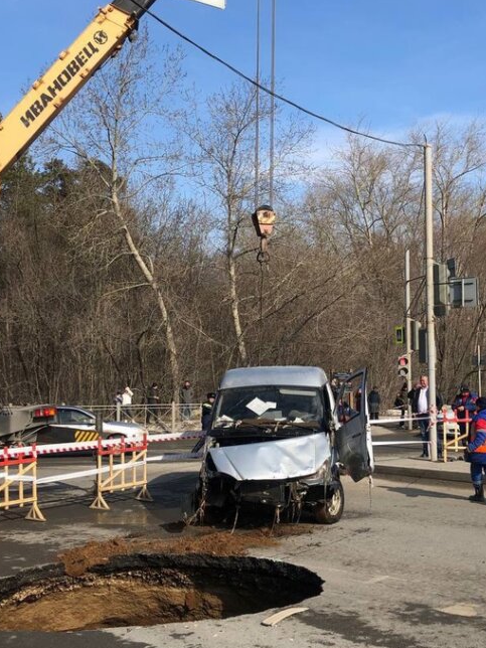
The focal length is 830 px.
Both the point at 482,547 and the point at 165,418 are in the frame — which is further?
the point at 165,418

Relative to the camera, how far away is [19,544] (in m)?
10.4

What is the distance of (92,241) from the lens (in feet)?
115

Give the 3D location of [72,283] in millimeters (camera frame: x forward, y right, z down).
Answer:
(38764, -7852, -1888)

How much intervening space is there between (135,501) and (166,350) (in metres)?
24.7

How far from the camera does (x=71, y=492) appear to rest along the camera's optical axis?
15.0m

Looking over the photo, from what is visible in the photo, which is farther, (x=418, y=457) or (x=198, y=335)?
(x=198, y=335)

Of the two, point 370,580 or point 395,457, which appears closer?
point 370,580

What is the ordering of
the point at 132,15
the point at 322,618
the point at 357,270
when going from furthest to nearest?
the point at 357,270
the point at 132,15
the point at 322,618

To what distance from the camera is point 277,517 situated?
10.4 metres

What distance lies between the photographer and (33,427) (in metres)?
17.0

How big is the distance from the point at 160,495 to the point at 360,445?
4.39 meters

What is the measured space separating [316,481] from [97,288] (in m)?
29.2

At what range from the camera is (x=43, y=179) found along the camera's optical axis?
44135 millimetres

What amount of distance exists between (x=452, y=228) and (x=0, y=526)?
37.1 m

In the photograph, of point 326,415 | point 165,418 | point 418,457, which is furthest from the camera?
point 165,418

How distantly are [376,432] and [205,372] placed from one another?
9719mm

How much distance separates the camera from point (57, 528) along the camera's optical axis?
11.4 meters

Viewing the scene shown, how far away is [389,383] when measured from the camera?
136 ft

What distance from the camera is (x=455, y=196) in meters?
46.7

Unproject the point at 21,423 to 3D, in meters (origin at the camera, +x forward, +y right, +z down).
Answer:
(15.98, -4.20, 1.88)

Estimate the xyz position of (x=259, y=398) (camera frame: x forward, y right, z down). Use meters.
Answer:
(11.84, 0.23, 1.07)

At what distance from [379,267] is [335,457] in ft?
114
